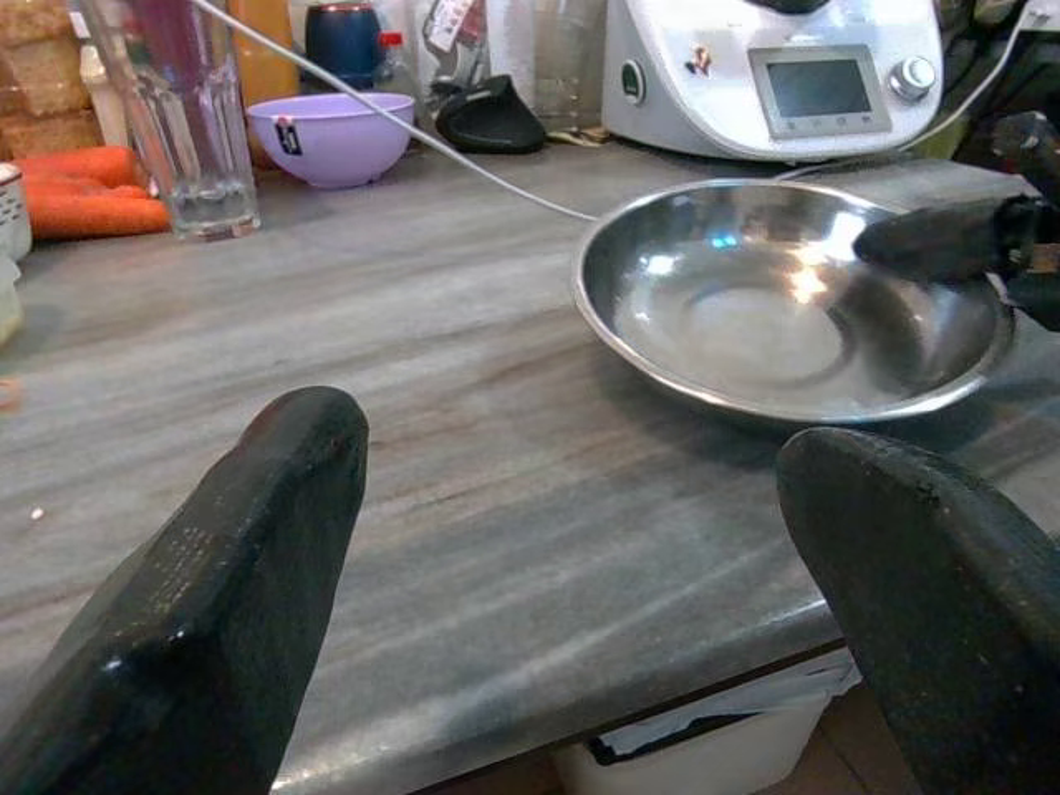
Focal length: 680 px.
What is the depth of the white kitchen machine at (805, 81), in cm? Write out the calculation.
Real size ≈ 30.0 cm
Edge pixels: (605, 81), (941, 81)
Apparent size = 941 − 605 = 336 px
Distance = focal length × real size ÷ apparent size = 680 × 30.0 ÷ 336 = 60.7 cm
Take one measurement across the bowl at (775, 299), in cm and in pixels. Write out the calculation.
Real size ≈ 15.3 cm
Edge pixels: (574, 266), (1011, 338)
Apparent size = √((1011 − 574)² + (338 − 266)²) = 443 px
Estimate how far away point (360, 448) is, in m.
0.098
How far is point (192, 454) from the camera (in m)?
0.237
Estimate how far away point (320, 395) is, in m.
0.094
